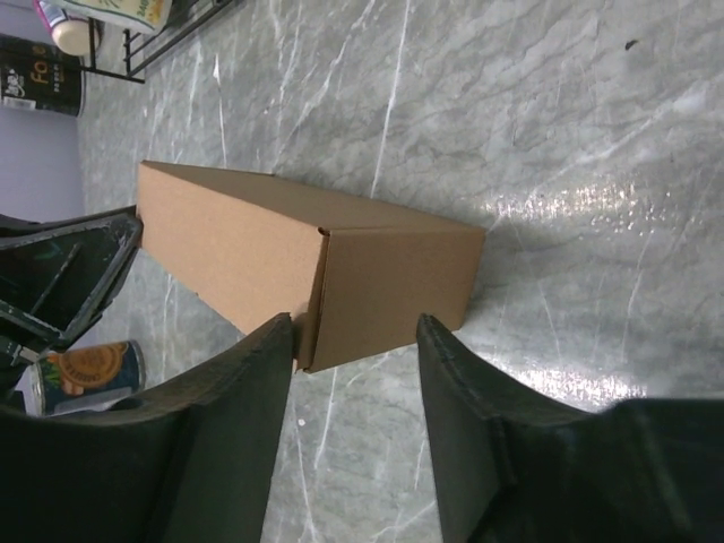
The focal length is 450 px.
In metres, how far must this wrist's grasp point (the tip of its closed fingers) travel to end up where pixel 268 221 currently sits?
0.050

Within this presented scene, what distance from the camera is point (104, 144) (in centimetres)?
62.4

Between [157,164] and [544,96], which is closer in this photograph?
[544,96]

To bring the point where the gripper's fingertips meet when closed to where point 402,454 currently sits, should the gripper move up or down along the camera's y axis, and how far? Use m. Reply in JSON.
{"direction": "down", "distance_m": 0.086}

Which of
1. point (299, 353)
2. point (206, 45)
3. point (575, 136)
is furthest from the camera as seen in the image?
point (206, 45)

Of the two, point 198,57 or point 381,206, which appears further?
point 198,57

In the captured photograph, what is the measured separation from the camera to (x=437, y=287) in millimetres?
188

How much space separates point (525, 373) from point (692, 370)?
6.2cm

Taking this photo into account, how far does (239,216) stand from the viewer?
179mm

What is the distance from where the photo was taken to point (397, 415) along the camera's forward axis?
25.0 centimetres

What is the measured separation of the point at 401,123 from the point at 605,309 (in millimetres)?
135

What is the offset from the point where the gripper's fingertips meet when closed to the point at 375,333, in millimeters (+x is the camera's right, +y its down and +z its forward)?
(7, 6, 20)

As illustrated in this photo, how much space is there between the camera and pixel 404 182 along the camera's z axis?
0.235 meters

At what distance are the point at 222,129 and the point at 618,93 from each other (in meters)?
0.308

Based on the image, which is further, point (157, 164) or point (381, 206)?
point (157, 164)

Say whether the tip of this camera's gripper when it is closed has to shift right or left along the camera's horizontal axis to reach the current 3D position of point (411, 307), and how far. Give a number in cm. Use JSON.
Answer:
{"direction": "right", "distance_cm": 2.2}

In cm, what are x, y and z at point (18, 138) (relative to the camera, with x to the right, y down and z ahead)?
(-56.3, -20.9, 70.5)

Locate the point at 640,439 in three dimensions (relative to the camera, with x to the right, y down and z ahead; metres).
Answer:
(0.020, 0.013, 0.032)

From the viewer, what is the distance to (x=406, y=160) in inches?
9.18

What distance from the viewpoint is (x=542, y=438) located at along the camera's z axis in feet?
0.143

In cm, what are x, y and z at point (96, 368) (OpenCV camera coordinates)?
(-33.0, 12.0, 53.3)

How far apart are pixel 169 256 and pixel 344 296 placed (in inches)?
4.94

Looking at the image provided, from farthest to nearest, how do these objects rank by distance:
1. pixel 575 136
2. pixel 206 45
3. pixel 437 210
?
pixel 206 45, pixel 437 210, pixel 575 136

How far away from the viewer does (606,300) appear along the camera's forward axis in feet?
0.551

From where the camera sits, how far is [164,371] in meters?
0.514

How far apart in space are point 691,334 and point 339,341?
0.120m

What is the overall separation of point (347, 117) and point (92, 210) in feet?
2.014
